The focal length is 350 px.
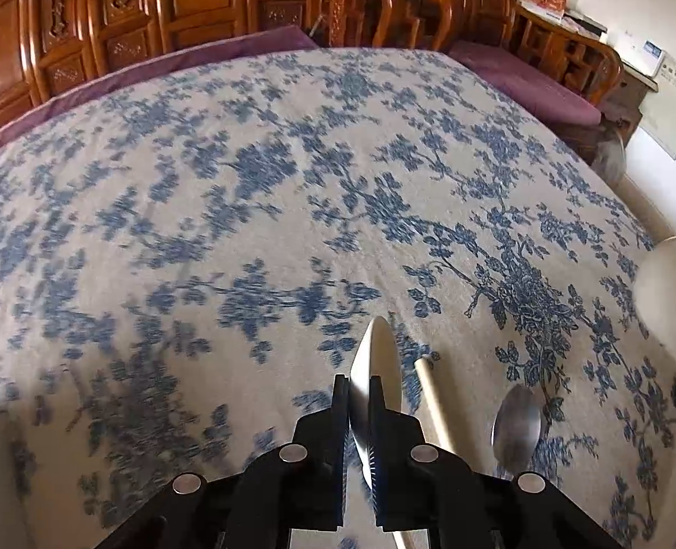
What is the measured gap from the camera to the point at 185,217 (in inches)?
8.42

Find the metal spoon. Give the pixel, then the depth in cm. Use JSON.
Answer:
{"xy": [519, 427], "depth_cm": 13.5}

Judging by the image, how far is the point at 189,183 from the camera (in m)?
0.235

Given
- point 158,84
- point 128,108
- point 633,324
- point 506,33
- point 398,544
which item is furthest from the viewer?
point 506,33

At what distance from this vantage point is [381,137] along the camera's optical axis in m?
0.284

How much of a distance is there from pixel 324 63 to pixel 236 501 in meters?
0.476

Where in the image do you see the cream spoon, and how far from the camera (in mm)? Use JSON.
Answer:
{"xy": [379, 362], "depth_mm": 119}

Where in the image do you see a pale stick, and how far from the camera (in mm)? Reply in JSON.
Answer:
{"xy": [432, 402], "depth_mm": 147}

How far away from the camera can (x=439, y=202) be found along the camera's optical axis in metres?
0.236

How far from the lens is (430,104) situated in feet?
1.117

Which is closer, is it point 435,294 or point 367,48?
point 435,294

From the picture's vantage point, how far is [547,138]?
33.7cm

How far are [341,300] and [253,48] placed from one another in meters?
0.855

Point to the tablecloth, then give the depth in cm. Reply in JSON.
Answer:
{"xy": [247, 189], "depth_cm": 23.2}

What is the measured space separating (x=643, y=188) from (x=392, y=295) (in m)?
1.733

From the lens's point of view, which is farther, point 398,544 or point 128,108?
point 128,108

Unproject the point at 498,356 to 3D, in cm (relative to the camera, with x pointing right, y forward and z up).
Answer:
(8.7, 16.8, -4.4)

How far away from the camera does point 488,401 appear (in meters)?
0.152

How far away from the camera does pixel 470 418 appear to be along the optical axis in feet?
0.483

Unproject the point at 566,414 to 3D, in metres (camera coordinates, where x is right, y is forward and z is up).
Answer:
(0.125, 0.147, -0.075)

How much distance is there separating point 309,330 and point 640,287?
0.897ft
